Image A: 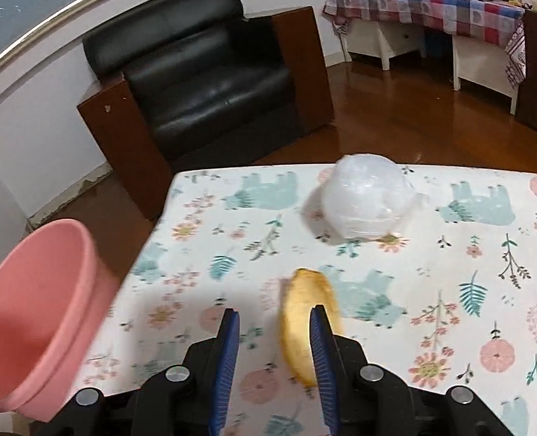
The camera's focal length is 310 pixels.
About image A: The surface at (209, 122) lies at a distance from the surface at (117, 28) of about 0.800 m.
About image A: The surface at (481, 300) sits 0.148 m from the camera.
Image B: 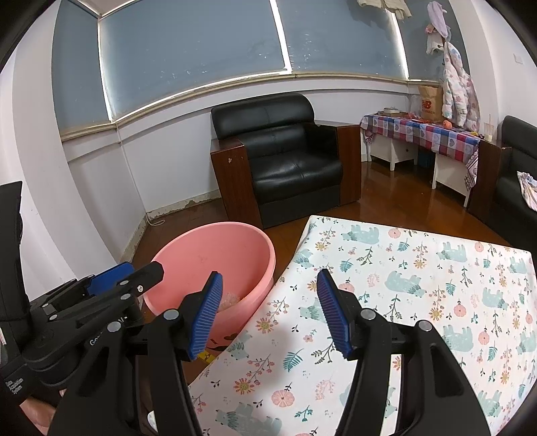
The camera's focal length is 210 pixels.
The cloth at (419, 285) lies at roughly 0.229 m from the camera.
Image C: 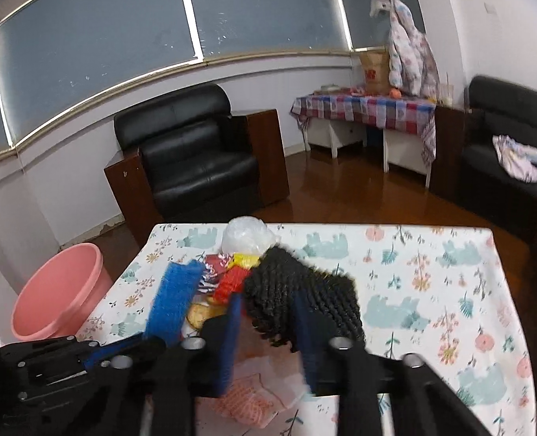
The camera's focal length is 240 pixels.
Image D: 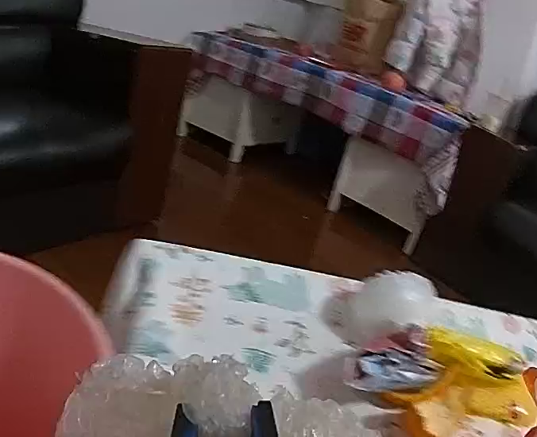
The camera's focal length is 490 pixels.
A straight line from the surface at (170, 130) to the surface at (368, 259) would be 0.795 m long.
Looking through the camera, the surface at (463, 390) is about 0.304 m away.
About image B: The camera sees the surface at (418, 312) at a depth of 0.196 m.
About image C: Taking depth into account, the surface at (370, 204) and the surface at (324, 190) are 0.326 m apart.
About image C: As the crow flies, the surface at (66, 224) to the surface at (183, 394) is 2.092 m.
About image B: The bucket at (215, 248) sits 0.414 m from the camera.
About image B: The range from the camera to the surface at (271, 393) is 0.160 m.
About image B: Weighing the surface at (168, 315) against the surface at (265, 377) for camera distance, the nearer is the surface at (168, 315).
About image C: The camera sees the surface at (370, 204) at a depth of 1.273 m.
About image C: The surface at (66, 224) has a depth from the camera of 1.432 m.
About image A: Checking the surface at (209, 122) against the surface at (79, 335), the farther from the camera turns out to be the surface at (209, 122).
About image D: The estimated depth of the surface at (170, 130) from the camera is 1.318 m.
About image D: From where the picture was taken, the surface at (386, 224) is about 1.986 m away.
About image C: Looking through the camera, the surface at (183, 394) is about 0.050 m away.
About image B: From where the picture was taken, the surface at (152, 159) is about 1.534 m away.
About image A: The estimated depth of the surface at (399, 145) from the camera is 1.097 m.
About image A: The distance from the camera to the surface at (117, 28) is 1.135 m.
